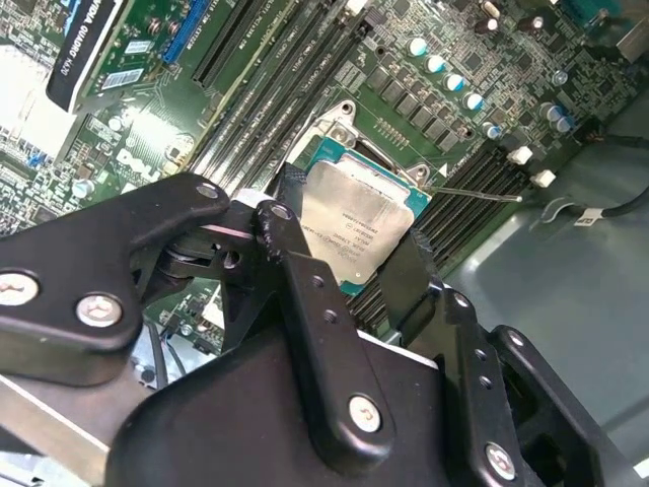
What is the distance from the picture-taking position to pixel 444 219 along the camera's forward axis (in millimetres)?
244

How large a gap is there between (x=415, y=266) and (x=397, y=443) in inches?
3.09

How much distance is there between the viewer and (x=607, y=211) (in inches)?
7.53

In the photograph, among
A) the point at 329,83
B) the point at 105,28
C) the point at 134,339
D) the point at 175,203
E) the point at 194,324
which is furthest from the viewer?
the point at 194,324

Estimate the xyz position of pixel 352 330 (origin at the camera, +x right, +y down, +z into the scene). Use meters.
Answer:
(0.006, 0.018, 0.080)

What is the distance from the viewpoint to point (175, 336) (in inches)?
11.15

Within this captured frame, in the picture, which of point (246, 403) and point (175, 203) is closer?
point (246, 403)

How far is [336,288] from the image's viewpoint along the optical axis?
0.090 m

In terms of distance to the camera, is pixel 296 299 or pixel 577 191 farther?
pixel 577 191

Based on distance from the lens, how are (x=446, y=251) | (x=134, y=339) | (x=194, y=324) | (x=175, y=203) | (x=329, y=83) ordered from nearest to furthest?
(x=134, y=339) < (x=175, y=203) < (x=329, y=83) < (x=446, y=251) < (x=194, y=324)

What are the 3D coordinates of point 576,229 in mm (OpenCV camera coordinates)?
(132, -6, 206)

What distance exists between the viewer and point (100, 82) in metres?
0.148

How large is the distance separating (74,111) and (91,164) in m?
0.084

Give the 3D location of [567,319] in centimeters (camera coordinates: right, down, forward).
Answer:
(11.1, 3.6, 18.1)

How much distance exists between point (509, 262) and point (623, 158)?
0.076 meters

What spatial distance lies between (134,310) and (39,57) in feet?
0.673

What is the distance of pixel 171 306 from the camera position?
0.892 feet

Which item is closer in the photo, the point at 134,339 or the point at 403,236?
the point at 134,339

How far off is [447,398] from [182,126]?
0.638 ft

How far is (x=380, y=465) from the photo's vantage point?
0.208ft

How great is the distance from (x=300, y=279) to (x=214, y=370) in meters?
0.027

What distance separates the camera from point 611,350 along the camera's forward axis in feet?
0.514

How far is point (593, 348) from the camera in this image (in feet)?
0.535
